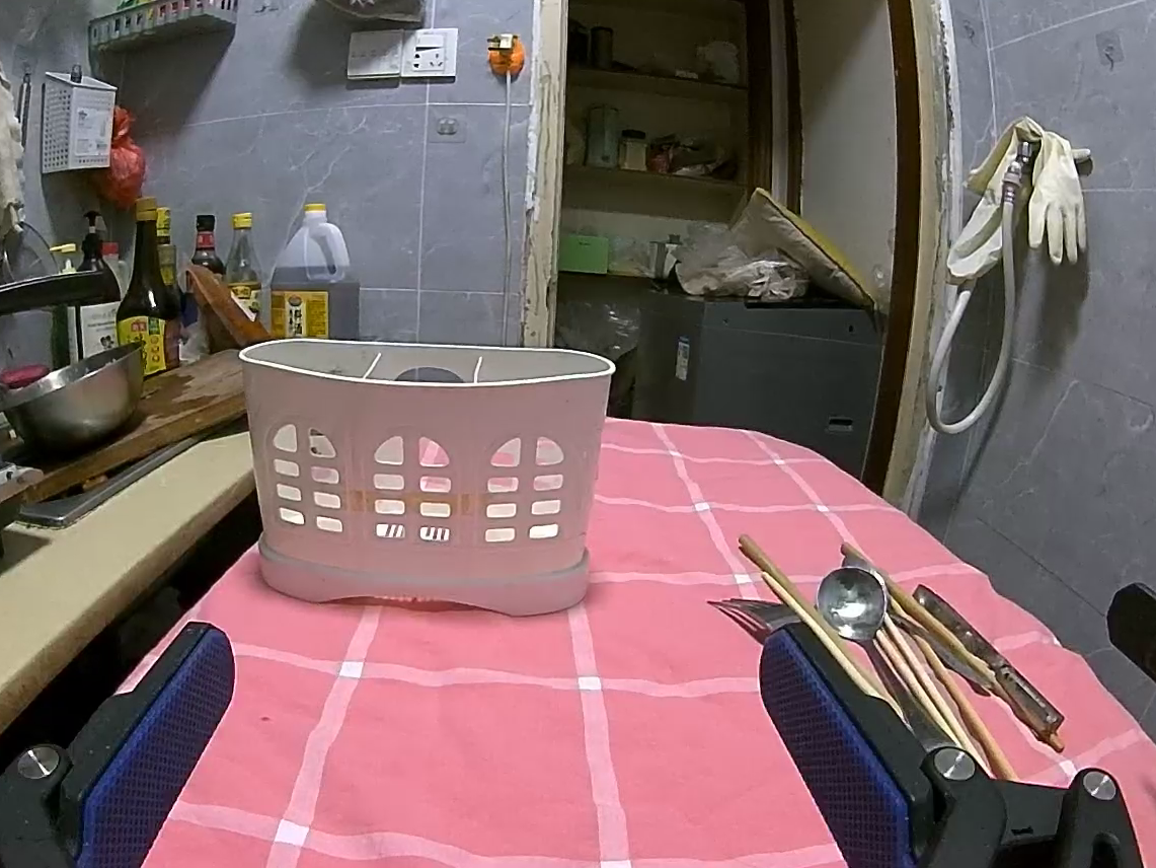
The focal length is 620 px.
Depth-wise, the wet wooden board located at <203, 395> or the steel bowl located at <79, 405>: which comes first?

steel bowl

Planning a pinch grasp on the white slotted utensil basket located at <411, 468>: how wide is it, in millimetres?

177

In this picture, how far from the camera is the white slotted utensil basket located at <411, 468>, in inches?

11.5

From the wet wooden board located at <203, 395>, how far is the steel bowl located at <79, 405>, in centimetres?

15.3

